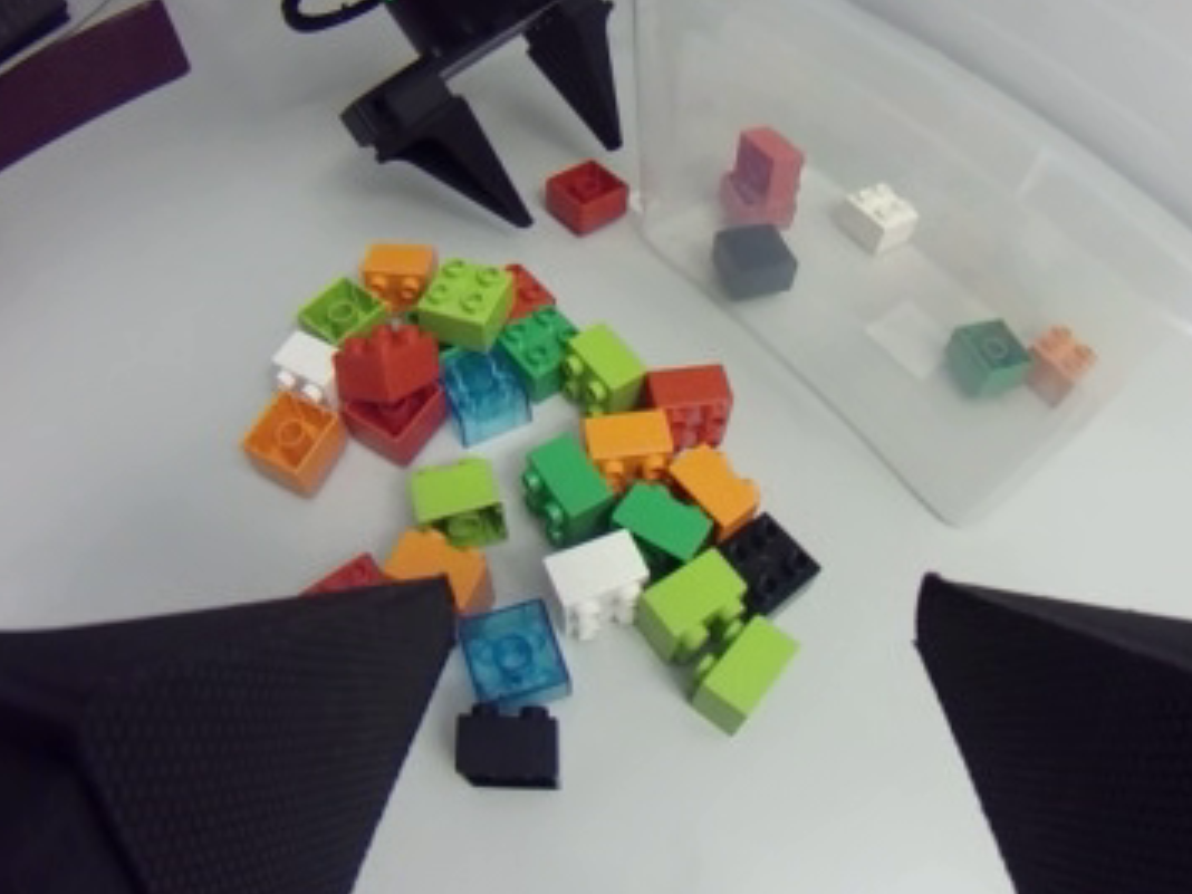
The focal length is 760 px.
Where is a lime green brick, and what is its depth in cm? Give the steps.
Location: (470, 299)
Opposite edges: (445, 342), (484, 264)
Apparent size = √((484 - 445)² + (342 - 264)²) = 87 px
True size ≈ 3.6 cm
Distance = focal length × true size / apparent size = 760 × 3.6 / 87 = 31.4 cm
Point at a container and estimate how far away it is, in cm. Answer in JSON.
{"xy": [848, 25], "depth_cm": 20.5}
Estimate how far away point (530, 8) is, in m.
0.344
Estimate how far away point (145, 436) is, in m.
0.284
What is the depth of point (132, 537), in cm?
25.5
